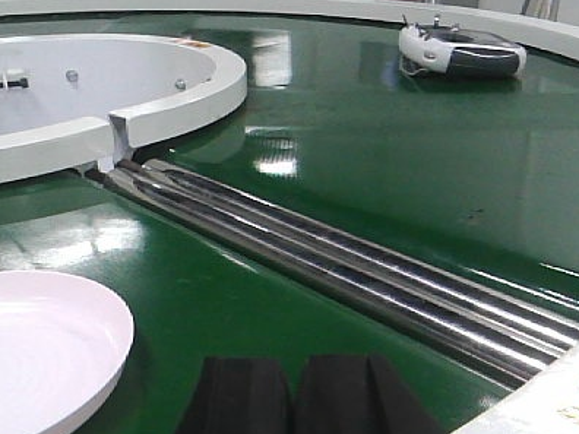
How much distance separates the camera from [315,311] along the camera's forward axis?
450 mm

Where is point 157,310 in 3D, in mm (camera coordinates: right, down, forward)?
(-84, 59, 455)

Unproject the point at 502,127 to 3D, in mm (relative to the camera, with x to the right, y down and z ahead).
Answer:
(233, -98, 793)

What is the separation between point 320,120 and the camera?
84.1 cm

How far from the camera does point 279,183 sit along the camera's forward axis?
2.175ft

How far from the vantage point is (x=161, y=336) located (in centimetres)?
42.9

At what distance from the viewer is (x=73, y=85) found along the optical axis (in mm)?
1172

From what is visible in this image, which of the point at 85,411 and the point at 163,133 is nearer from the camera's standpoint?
the point at 85,411

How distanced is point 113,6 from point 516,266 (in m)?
1.360

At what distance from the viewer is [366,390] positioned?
0.105 metres

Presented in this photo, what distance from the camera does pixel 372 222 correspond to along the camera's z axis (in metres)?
0.580

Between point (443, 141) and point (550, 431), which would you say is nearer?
point (550, 431)

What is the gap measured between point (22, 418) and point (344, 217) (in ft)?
1.000

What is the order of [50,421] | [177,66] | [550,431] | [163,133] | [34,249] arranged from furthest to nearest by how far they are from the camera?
[177,66], [163,133], [34,249], [50,421], [550,431]

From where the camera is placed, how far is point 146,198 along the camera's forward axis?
63.2 cm

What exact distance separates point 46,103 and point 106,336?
844 mm

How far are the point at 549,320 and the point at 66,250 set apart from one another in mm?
342

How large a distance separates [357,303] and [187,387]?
13.1cm

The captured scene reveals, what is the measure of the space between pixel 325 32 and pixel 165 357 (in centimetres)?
104.5

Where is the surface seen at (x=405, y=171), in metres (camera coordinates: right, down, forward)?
(0.109, -0.043, 0.679)

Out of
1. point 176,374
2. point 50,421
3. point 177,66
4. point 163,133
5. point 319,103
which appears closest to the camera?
point 50,421

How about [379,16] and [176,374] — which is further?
[379,16]

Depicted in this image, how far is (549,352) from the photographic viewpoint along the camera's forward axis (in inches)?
16.33
